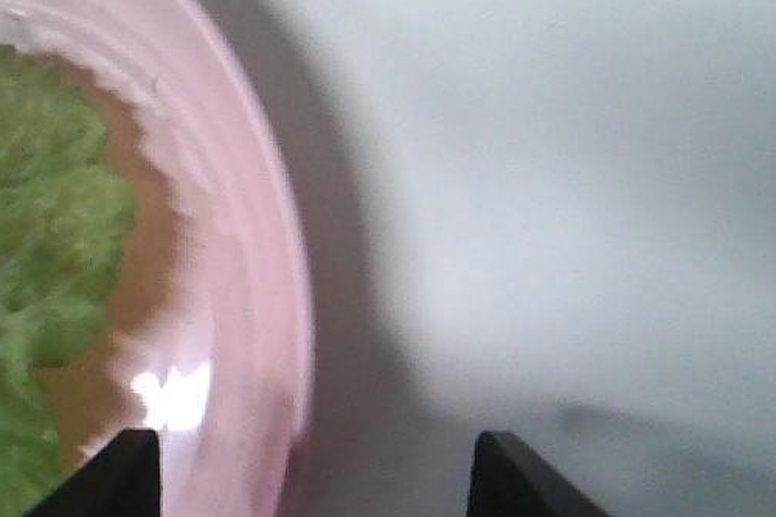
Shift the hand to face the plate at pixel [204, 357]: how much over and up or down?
left: 2.3 centimeters / up: 0.2 centimeters
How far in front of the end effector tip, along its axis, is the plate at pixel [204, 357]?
4.2 centimeters
